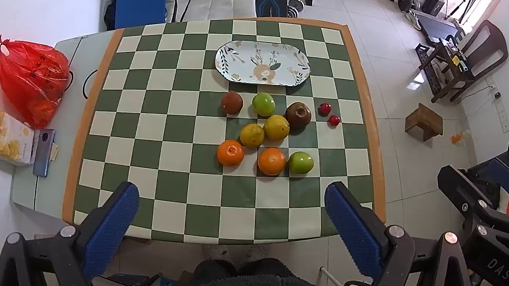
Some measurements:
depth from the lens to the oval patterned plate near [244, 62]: 0.651 m
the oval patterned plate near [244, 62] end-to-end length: 0.276 m
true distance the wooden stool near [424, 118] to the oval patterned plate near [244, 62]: 1.468 m
